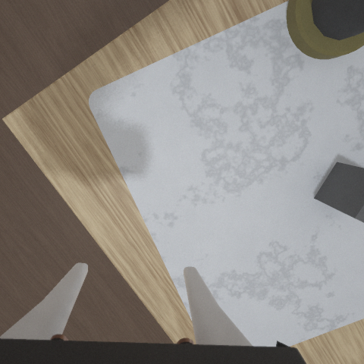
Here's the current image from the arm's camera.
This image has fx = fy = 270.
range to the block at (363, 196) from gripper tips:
9.7 in
